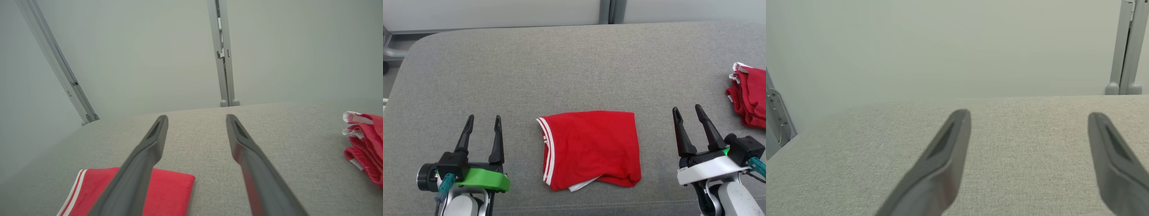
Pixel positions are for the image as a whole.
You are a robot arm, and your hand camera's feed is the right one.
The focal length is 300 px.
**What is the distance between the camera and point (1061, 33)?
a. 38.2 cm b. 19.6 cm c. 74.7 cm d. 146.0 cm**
c

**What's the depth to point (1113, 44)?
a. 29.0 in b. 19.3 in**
a

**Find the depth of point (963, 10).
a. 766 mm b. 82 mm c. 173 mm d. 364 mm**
a

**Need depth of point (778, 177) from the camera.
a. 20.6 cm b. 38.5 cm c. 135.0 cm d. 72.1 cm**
b

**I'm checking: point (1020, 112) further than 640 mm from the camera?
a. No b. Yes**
a

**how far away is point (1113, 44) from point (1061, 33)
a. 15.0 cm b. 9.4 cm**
a

